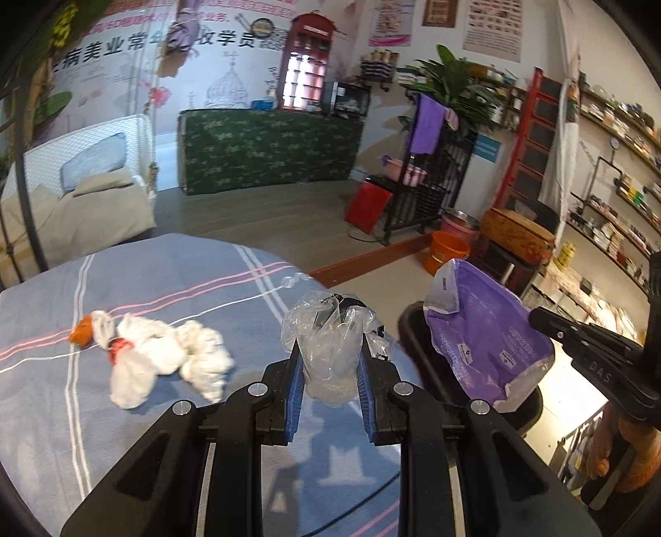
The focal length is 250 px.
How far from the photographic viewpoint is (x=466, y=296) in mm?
250

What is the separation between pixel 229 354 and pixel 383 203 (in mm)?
1494

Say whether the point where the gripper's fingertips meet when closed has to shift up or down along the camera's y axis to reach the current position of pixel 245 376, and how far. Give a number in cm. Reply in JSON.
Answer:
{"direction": "down", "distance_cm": 6.5}

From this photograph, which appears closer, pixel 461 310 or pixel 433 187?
pixel 461 310

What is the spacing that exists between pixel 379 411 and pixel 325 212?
1.870 meters

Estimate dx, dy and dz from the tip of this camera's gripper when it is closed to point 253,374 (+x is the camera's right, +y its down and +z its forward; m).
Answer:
(-0.080, 0.063, 0.105)

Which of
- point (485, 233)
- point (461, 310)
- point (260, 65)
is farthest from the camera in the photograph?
point (260, 65)

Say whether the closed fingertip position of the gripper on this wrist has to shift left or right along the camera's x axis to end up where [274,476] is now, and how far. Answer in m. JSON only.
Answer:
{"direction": "left", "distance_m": 0.045}

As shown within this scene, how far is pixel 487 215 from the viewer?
1.368m

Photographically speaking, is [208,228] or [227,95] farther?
[227,95]

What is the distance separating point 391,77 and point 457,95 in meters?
0.878

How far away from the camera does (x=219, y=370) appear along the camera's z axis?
0.214 meters

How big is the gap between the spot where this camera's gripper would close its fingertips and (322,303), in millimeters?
22

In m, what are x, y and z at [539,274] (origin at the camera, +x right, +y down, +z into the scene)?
(1.455, -0.025, 1.349)

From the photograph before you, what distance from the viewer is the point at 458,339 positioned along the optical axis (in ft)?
0.865

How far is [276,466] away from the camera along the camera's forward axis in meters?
0.158

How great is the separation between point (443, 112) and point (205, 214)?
5.515 ft

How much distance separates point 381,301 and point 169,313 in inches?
46.50

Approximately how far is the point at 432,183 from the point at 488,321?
2010 millimetres

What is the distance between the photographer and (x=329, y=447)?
17.8cm

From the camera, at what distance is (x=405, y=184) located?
1407 mm

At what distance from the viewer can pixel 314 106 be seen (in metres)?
2.238

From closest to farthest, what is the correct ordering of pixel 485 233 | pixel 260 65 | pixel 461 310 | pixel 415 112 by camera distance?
1. pixel 461 310
2. pixel 415 112
3. pixel 485 233
4. pixel 260 65

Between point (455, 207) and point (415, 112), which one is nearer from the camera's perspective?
point (415, 112)

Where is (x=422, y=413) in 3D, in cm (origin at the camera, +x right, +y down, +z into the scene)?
(2.6, 3.9, 6.2)

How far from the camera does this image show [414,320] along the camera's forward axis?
39.8cm

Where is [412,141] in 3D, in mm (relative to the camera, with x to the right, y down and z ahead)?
(419, -719, 1160)
